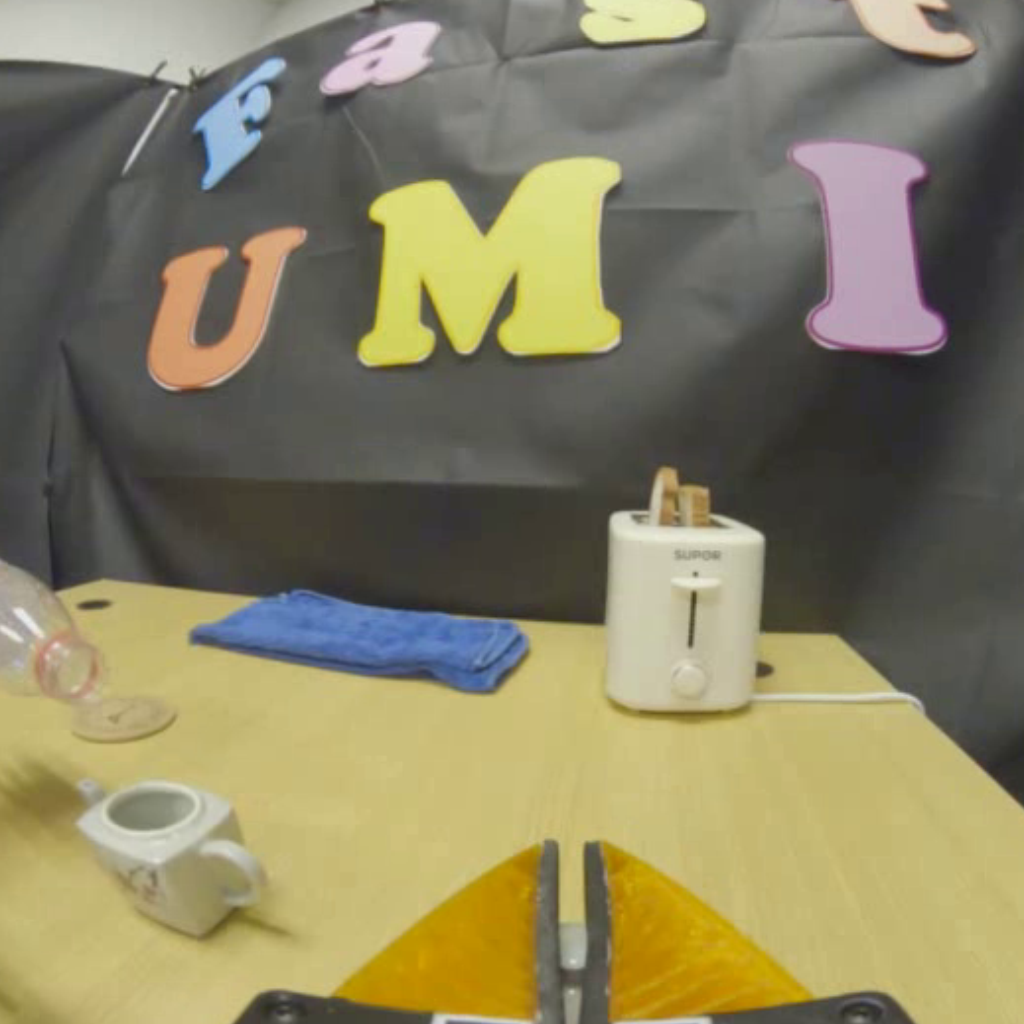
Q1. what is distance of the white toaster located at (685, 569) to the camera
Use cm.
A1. 48.6cm

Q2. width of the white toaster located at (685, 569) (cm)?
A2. 12.6cm

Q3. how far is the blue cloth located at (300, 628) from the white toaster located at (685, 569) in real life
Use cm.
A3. 42.4cm

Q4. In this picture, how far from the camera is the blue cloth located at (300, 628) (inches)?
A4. 25.1in

